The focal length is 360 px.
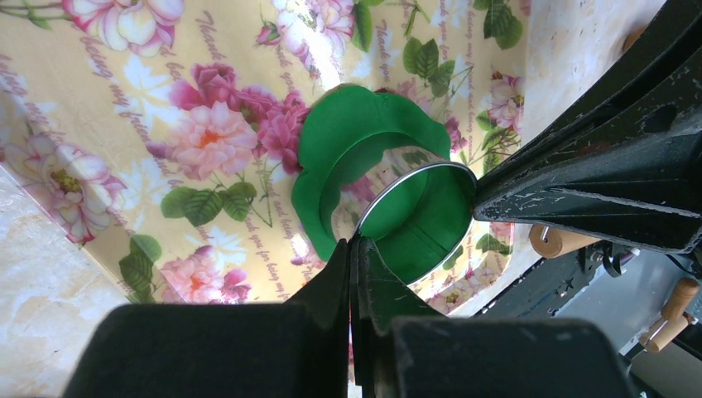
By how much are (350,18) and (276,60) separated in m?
0.04

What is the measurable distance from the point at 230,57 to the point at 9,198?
8.7cm

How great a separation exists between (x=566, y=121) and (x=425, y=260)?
0.09 m

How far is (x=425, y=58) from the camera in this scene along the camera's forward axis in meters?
0.17

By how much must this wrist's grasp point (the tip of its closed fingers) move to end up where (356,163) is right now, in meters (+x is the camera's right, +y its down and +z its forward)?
(0.000, -0.035, 0.008)

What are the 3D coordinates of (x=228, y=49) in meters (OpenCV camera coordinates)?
(-0.045, -0.053, 0.126)

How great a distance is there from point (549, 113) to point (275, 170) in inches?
7.56

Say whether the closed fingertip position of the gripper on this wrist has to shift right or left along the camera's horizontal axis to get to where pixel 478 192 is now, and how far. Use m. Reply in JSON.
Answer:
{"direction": "right", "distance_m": 0.055}

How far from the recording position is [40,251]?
0.13 meters

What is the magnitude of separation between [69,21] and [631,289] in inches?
27.51

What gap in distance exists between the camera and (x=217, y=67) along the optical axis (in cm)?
12.7

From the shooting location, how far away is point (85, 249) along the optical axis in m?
0.12

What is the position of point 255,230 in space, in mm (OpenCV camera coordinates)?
(-47, 15, 166)

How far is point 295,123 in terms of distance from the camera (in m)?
0.15

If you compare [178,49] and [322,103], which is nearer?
[178,49]

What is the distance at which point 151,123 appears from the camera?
12.5 cm

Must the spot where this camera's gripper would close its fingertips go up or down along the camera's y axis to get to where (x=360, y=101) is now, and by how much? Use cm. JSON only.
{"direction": "up", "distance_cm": 6.2}

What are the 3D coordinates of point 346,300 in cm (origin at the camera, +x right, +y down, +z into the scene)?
(-0.3, 2.5, 8.8)

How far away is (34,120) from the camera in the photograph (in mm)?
110

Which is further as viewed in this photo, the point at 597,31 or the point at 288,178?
the point at 597,31

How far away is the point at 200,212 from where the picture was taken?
5.87 inches

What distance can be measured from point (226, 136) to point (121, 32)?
0.151 feet

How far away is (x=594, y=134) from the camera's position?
123 millimetres

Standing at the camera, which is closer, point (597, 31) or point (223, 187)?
point (223, 187)

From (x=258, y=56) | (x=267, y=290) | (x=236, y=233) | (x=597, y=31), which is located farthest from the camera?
(x=597, y=31)

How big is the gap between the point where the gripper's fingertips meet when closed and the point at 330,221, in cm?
2.2

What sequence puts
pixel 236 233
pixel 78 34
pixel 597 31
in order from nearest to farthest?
pixel 78 34, pixel 236 233, pixel 597 31
